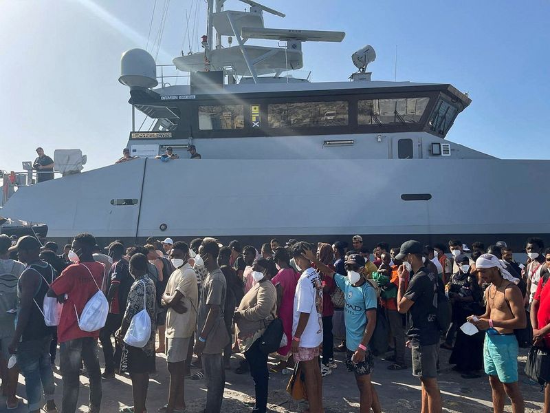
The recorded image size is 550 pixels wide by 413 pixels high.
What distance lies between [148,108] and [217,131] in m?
2.22

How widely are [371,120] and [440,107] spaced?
1760 millimetres

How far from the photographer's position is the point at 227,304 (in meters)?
4.48

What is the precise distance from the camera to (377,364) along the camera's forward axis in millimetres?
5523

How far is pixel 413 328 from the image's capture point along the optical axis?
3.43 meters

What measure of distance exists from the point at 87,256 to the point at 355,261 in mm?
2483

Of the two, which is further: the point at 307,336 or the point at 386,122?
the point at 386,122

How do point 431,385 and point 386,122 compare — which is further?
point 386,122

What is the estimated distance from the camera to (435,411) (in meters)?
3.32

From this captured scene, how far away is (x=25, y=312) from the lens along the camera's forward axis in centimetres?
354

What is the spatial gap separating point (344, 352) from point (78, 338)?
3.94m

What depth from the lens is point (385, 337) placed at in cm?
356

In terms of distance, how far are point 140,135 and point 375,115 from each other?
18.8 feet

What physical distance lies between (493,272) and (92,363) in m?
3.66

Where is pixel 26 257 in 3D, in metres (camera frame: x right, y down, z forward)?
(-2.36, 0.49, 3.81)

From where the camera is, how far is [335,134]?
31.1 feet

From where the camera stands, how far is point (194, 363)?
5461 mm

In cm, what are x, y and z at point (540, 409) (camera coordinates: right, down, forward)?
(269, 205, 407)

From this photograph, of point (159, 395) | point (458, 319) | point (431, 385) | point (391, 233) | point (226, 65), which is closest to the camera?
point (431, 385)

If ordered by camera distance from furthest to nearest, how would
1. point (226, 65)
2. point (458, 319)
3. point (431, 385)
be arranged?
point (226, 65), point (458, 319), point (431, 385)

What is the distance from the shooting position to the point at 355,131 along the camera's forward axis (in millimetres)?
9406

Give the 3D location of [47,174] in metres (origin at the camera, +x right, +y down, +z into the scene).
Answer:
(-5.42, -0.76, 9.56)

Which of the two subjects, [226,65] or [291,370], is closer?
[291,370]
